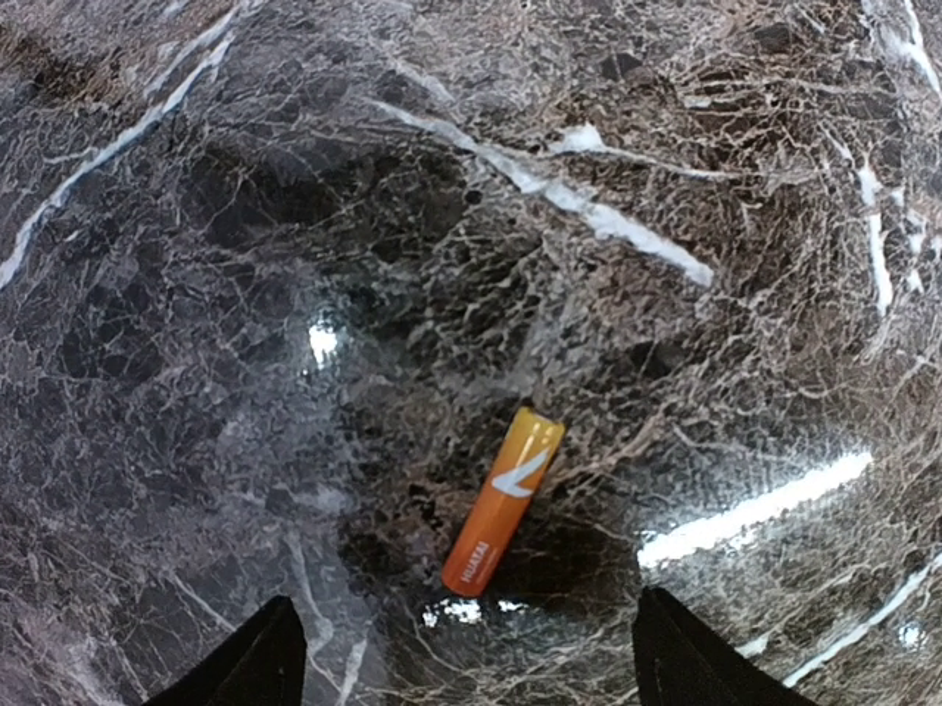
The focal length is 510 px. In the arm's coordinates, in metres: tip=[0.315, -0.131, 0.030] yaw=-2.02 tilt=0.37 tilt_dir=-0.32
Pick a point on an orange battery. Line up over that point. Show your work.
Orange battery: pixel (532, 441)
Going straight down, the gripper lands at: (472, 599)
Gap right in the image ~ 0.011 m
Gap up in the image ~ 0.037 m
Image right, in the arm's axes = (cos(yaw), sin(yaw)) = (cos(-2.02), sin(-2.02)) = (-0.434, -0.901)
Image up, in the arm's axes = (-sin(yaw), cos(yaw)) = (0.901, -0.434)
Move = gap right * image right + gap up * image up = 0.011 * (-0.434, -0.901) + 0.037 * (0.901, -0.434) = (0.029, -0.026) m
Goal = tip + move = (0.315, -0.131) + (0.029, -0.026) = (0.344, -0.157) m
Distance to move = sqrt(0.029**2 + (-0.026)**2) = 0.039 m
Lined up to begin with (within 0.02 m)? 0.039 >= 0.02, so no
